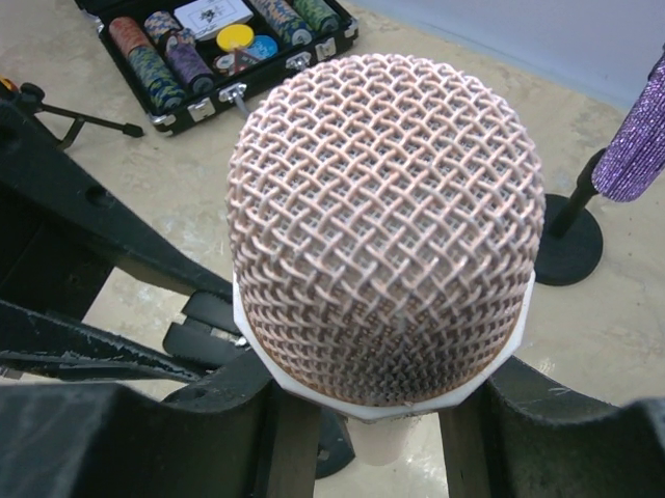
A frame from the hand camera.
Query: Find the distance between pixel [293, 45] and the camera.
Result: ~61.8 cm.
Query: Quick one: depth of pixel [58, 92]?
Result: ~65.4 cm.
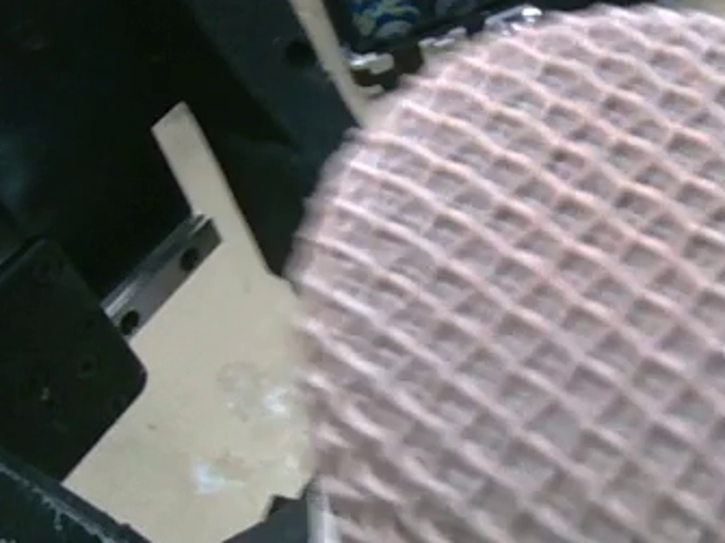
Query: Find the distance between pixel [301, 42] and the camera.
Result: ~18.1 cm.
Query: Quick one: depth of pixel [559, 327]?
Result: ~7.0 cm.
